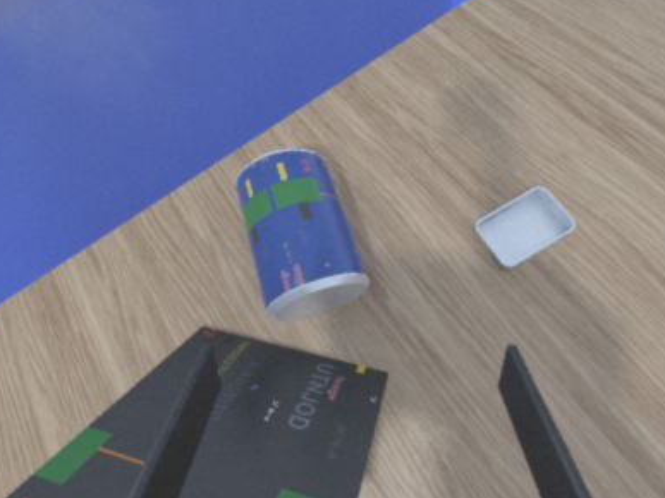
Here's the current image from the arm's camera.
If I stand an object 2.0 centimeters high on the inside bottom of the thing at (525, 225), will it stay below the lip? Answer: Nope.
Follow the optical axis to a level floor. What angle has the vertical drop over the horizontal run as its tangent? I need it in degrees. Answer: 68 degrees.
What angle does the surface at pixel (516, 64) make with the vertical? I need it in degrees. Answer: 90 degrees.
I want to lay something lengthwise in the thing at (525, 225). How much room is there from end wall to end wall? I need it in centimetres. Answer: 6.4 centimeters.
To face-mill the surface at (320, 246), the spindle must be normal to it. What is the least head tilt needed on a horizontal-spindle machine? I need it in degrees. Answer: 66 degrees.
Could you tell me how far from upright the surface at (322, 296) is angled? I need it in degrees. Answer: 1 degree.
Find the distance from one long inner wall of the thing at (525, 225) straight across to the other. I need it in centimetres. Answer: 4.0 centimeters.
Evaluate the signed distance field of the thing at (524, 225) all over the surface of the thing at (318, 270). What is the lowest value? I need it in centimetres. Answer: 9.4 centimeters.
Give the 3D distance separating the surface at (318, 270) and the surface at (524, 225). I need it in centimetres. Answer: 17.6 centimeters.
